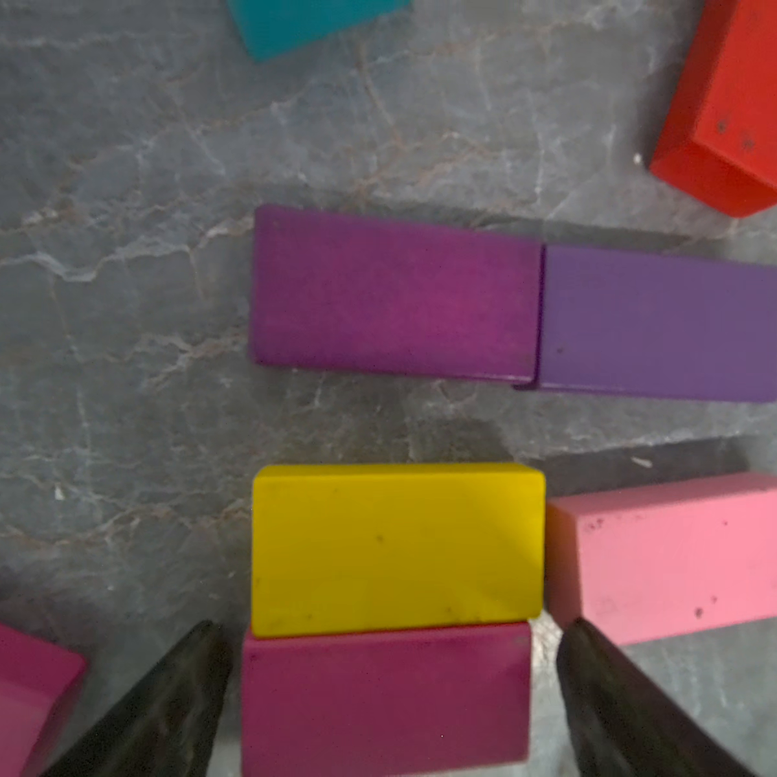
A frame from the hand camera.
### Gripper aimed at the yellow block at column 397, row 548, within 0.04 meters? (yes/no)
Yes

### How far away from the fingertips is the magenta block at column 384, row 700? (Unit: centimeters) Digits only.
1.1

